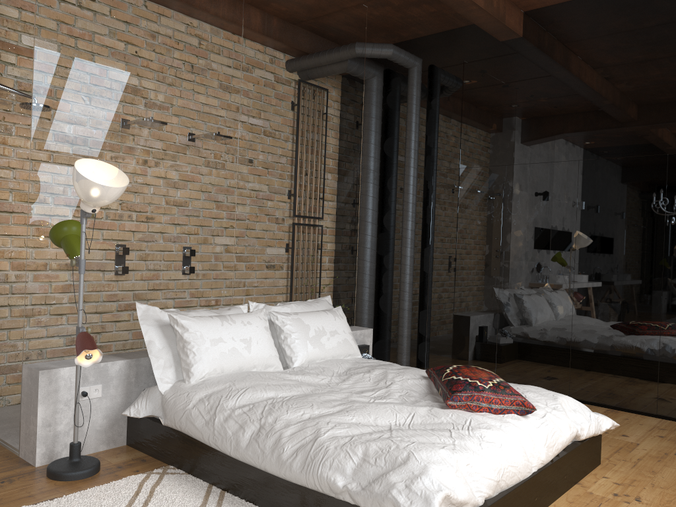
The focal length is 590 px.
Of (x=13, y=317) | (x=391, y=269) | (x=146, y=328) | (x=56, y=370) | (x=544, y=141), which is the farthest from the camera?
(x=391, y=269)

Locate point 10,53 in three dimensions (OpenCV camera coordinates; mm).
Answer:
(-2241, -1368, 4010)

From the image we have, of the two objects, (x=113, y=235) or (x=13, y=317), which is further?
(x=13, y=317)

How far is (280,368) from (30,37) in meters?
2.88

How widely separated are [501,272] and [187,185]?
9.64 ft

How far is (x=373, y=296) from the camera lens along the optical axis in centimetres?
608

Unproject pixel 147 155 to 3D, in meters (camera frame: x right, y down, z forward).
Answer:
(-1.19, -0.61, 3.65)

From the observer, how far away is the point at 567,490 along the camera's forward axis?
296 centimetres

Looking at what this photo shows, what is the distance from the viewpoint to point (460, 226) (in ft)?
18.4

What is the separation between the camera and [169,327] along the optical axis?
3403mm

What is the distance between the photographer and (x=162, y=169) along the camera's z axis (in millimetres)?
3729

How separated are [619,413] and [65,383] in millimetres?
3913

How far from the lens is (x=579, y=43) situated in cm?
490

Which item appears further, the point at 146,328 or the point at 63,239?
the point at 146,328

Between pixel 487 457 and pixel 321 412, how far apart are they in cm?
80

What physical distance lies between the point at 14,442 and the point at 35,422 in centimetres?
50

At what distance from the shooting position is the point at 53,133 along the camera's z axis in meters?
3.21

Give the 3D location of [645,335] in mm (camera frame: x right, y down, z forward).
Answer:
(2384, 636, 4532)

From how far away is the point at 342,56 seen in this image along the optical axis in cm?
502

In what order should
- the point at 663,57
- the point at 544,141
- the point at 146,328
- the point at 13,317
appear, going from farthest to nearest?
the point at 544,141
the point at 663,57
the point at 13,317
the point at 146,328

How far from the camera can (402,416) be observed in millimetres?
2796

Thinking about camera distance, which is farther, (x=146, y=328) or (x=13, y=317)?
(x=13, y=317)

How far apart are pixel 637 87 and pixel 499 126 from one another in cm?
116
